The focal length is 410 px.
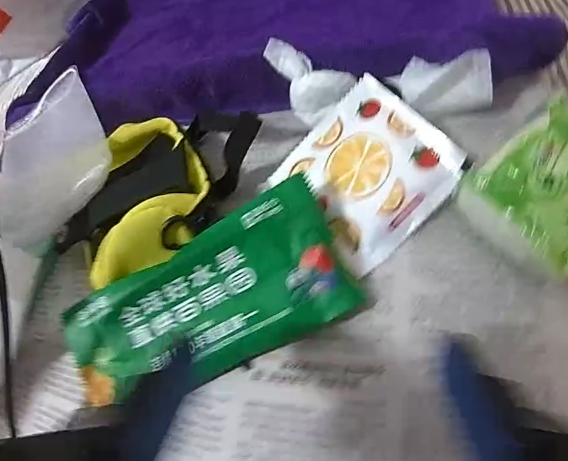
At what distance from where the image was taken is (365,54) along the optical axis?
0.17 metres

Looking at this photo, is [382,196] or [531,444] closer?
[531,444]

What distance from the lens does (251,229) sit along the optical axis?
0.471 ft

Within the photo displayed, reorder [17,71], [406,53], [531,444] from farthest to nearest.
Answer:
[17,71]
[406,53]
[531,444]

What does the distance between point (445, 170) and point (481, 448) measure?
106 millimetres

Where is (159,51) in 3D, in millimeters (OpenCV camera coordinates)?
(-99, -138, 286)

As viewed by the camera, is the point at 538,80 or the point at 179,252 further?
the point at 538,80

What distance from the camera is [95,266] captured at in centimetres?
16.0

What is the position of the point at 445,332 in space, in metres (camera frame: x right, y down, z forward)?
(0.056, 0.036, 0.131)

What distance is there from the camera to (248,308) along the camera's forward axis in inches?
5.49

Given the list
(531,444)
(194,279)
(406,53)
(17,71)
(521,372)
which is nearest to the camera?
(531,444)

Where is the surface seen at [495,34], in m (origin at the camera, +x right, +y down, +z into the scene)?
(0.090, -0.087, 0.147)

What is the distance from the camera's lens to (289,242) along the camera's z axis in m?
0.14

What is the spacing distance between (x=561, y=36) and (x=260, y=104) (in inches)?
6.30

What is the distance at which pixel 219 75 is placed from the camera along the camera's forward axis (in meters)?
0.20

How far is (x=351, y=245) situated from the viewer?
156 mm

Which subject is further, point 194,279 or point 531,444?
point 194,279

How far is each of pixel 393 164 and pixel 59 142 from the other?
0.18m

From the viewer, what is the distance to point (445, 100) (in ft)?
0.53

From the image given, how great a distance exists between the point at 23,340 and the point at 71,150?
4.31 inches

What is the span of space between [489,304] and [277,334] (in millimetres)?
76

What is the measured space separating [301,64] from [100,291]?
0.428ft

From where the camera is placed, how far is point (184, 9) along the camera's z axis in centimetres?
31.9
